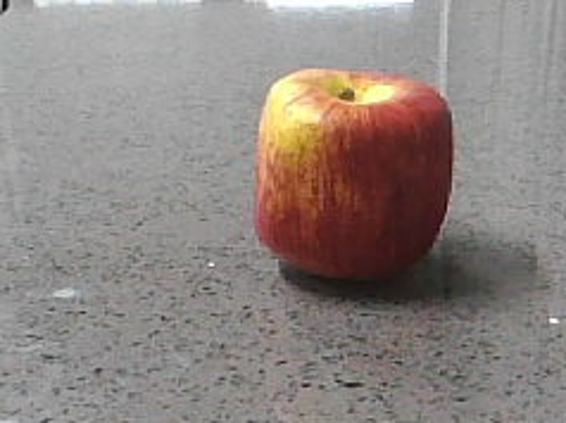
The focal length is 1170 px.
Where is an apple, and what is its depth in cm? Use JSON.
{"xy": [355, 146], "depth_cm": 36.8}
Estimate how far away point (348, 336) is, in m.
0.37
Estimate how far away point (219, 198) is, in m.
0.48
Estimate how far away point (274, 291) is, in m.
0.40
